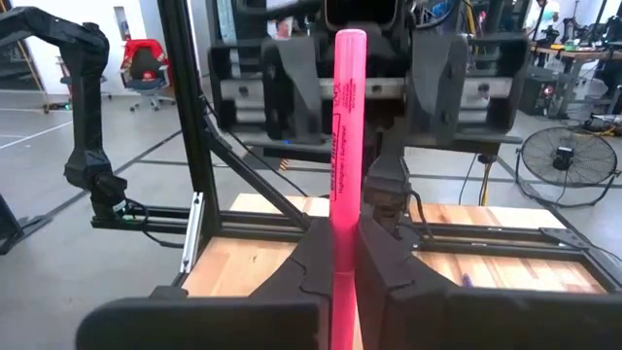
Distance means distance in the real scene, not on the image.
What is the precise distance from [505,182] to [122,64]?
215.30 inches

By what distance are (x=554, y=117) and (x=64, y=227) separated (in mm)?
5628

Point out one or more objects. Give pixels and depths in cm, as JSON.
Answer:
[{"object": "pink plastic marker", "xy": [342, 136], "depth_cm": 9.5}]

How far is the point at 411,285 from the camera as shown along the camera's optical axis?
6.1 cm

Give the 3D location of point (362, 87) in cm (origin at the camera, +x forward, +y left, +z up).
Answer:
(9.4, -1.7, 2.7)

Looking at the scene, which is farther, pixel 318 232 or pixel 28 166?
pixel 28 166

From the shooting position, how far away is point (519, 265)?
0.580 metres

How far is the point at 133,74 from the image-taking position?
494.4 centimetres

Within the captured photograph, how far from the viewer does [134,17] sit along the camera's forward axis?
5.001 m

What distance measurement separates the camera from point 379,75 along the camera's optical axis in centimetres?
18.9

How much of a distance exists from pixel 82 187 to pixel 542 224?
0.984 m

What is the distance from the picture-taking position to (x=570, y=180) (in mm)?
2225

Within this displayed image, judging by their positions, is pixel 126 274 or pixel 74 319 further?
pixel 126 274

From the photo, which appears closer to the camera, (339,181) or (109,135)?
(339,181)

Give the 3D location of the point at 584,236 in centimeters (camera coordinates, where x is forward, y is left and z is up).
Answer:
(201.5, -179.4, -38.3)

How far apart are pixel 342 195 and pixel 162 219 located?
70.9cm

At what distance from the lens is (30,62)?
451.9 cm

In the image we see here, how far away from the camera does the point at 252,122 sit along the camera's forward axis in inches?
8.12
